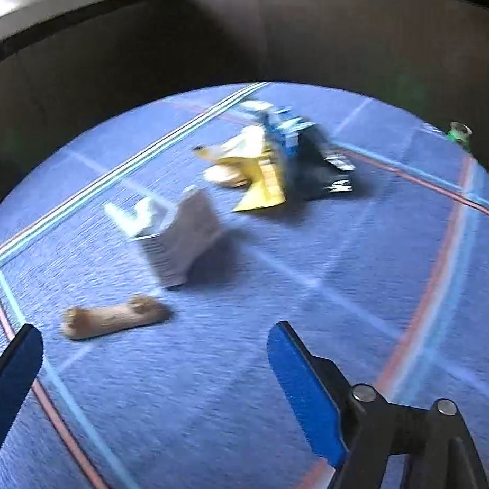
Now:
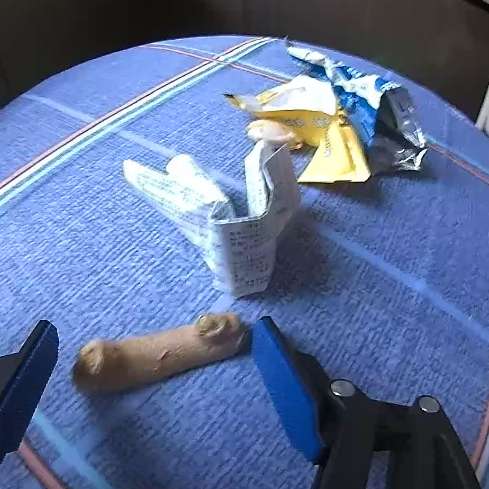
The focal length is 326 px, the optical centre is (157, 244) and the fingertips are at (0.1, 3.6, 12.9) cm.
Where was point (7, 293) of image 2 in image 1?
[36, 286]
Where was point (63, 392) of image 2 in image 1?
[56, 339]
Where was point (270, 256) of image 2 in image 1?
[179, 260]
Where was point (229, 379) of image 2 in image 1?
[147, 336]
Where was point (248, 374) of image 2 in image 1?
[161, 334]
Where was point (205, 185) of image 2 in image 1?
[147, 217]
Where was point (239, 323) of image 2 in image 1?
[155, 302]
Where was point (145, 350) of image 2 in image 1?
[100, 314]
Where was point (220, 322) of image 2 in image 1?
[143, 299]
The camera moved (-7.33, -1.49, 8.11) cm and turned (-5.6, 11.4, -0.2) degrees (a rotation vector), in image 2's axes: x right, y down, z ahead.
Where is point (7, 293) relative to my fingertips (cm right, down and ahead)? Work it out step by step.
In image 1: (36, 286)
Lens distortion: large, but it has little effect on this depth
Without the rotation = (36, 286) rotated by (5.6, -11.4, 0.2) degrees = (-44, 256)
Parallax in x = -44 - 7 = -51 px
Pixels from centre = -44 - 157 = -201 px
Depth = (focal length * move right - pixels from centre * move ahead) / parallax = (326 * (-7.33) - (-201) * 8.11) / (-51) = (-2389.58 - (-1630.11)) / (-51) = -759.47 / (-51) = 14.9 cm
Right of the camera ≈ -7.5 cm
Down from the camera ≈ 2.4 cm
Offset = (right, down, depth) - fingertips = (-7.5, 2.4, 14.9) - (0.1, 3.6, 12.9) = (-7.6, -1.2, 2.0) cm
Would closing now pinch that exact spot? no
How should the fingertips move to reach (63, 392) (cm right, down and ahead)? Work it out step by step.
In image 1: (56, 339)
Lens distortion: large, but it has little effect on this depth
Without the rotation = (56, 339) rotated by (5.6, -11.4, 0.2) degrees = (-18, 311)
Parallax in x = -18 - 63 = -81 px
Pixels from centre = -18 - 157 = -175 px
Depth = (focal length * move right - pixels from centre * move ahead) / parallax = (326 * (-7.33) - (-175) * 8.11) / (-81) = (-2389.58 - (-1419.25)) / (-81) = -970.33 / (-81) = 12.0 cm
Right of the camera ≈ -3.8 cm
Down from the camera ≈ 6.1 cm
Offset = (right, down, depth) - fingertips = (-3.8, 6.1, 12.0) - (0.1, 3.6, 12.9) = (-3.9, 2.5, -0.9) cm
Would closing now pinch that exact spot? no
